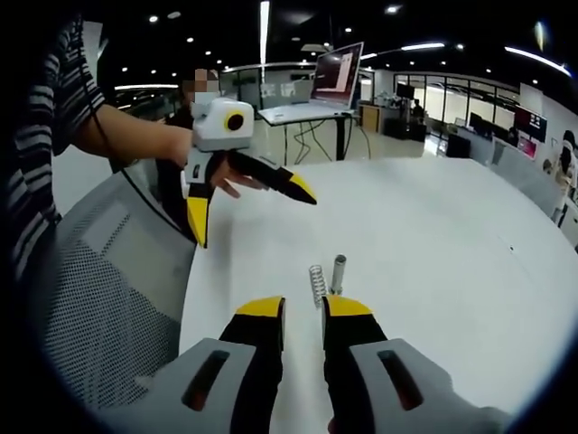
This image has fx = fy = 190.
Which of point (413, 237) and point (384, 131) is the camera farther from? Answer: point (384, 131)
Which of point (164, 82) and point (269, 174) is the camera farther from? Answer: point (164, 82)
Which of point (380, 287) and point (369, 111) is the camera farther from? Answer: point (369, 111)
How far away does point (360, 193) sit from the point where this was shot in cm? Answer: approx. 39.8 centimetres
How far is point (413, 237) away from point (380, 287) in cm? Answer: approx. 12.5 centimetres
